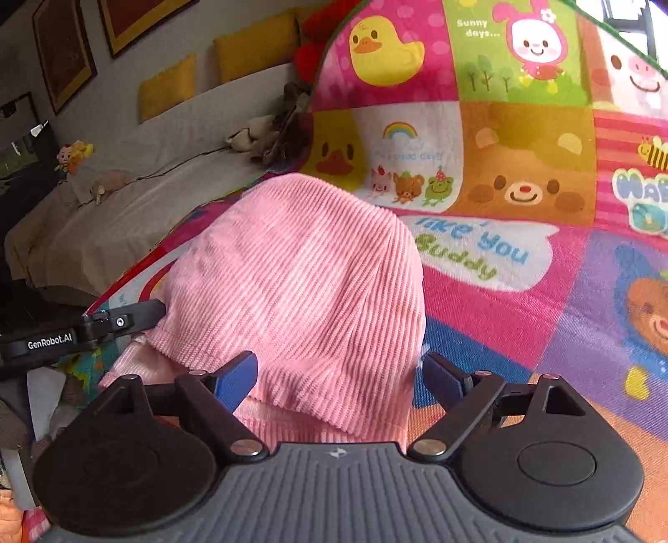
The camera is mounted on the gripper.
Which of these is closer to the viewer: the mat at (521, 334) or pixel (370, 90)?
The mat at (521, 334)
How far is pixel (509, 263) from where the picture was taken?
21.4 cm
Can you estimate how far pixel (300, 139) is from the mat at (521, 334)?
65.1 cm
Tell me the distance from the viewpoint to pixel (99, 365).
22.3 cm
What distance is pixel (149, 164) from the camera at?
129.7 cm
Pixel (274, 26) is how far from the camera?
92.7 cm
